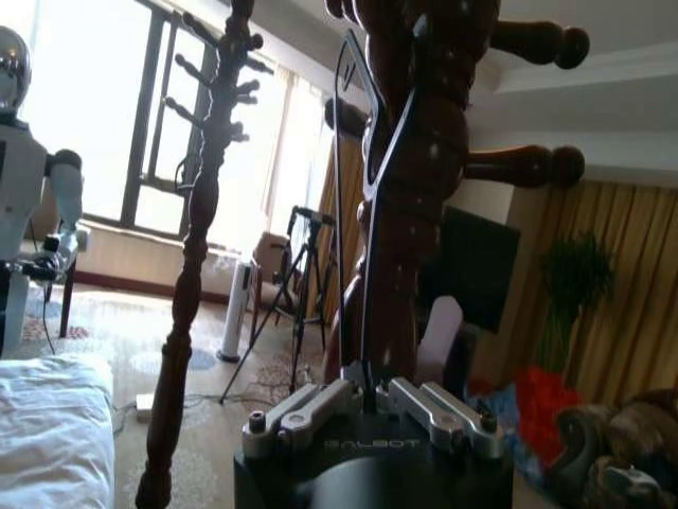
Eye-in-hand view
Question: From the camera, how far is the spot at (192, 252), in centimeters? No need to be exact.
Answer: 102 cm.

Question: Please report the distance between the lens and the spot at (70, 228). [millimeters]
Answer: 1522 mm.

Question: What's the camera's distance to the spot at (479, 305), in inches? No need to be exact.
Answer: 138 in.

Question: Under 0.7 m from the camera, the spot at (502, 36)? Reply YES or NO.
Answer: YES.

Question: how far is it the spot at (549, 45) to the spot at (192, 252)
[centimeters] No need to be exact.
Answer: 95 cm.

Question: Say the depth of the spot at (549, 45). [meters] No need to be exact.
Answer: 0.34 m.

